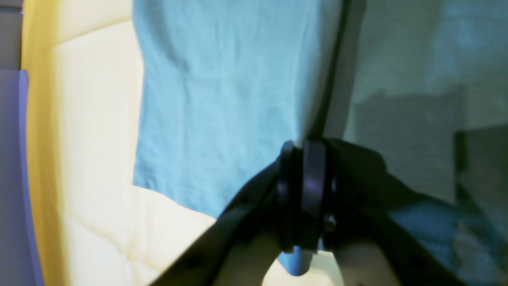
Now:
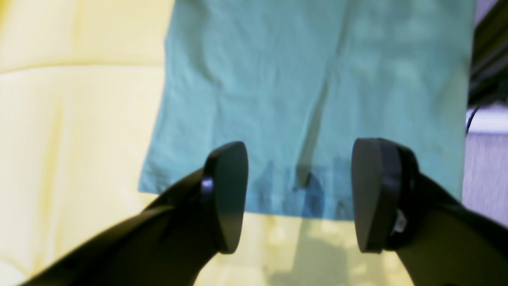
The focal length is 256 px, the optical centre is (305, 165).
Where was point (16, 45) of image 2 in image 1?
[102, 9]
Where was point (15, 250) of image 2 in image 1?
[127, 225]
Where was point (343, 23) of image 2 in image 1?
out of view
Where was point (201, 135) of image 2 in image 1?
[290, 99]
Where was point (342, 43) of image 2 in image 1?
out of view
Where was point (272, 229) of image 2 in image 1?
hidden
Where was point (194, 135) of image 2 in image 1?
[280, 98]
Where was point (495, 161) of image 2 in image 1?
out of view
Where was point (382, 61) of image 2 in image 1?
out of view
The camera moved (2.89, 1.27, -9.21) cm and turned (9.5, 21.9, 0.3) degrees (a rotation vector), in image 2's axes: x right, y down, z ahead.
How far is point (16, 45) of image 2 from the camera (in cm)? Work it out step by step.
In image 1: (102, 9)
Lens distortion: too large to triangulate
Depth by eye ≈ 27.4 cm
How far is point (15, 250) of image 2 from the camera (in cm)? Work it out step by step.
In image 1: (127, 225)
Lens distortion: too large to triangulate
Depth by eye ≈ 25.6 cm
